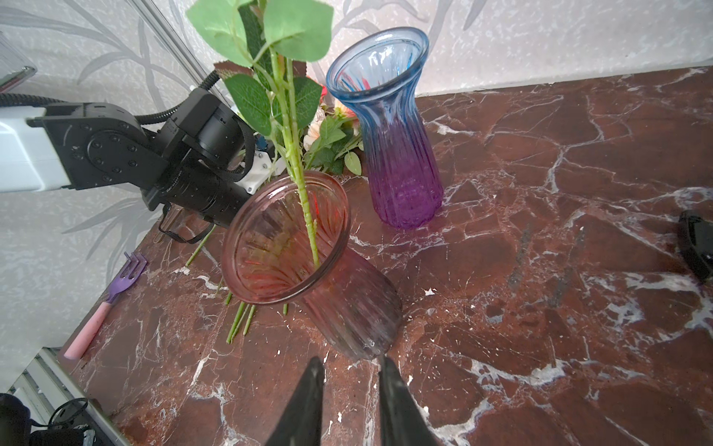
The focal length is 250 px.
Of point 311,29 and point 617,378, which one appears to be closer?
point 311,29

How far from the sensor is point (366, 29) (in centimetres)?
52.2

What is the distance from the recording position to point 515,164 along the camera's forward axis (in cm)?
38.2

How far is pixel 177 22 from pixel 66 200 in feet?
1.614

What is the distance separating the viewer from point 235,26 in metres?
0.126

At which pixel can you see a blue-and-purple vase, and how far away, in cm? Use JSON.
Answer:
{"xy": [400, 166], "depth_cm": 29.7}

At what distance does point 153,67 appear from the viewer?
67.6cm

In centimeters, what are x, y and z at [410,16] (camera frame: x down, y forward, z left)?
(-36.9, 47.5, -12.1)

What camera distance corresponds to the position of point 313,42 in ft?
0.405

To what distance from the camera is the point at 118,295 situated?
1.809ft

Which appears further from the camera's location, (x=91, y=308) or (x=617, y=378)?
(x=91, y=308)

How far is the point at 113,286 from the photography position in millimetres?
568

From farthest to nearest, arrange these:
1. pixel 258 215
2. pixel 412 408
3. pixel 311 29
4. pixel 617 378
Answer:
1. pixel 617 378
2. pixel 258 215
3. pixel 311 29
4. pixel 412 408

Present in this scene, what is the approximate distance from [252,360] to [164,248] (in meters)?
0.387

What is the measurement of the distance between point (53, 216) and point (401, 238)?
29.40 inches

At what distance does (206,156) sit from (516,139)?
453mm

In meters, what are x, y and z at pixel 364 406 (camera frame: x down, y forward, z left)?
(0.197, 0.290, -0.020)

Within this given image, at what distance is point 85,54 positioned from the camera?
564mm
